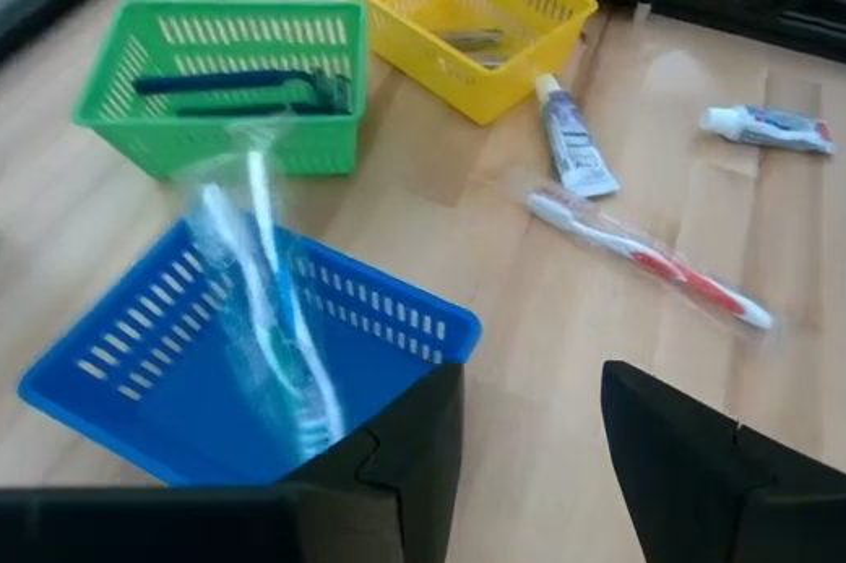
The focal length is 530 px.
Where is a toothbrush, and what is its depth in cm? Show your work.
Pixel: (551, 210)
Opposite edges: (527, 198), (774, 322)
Size in pixels = √((774 - 527)² + (322 - 198)²) = 276 px
True size ≈ 16.2 cm
Depth = focal length × true size / size in pixels = 530 × 16.2 / 276 = 31.1 cm
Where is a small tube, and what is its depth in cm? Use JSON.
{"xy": [587, 179], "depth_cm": 34.4}
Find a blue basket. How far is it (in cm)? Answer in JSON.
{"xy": [132, 380], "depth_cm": 24.4}
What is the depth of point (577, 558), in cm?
23.7
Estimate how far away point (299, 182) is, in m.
0.334
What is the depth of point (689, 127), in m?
0.386
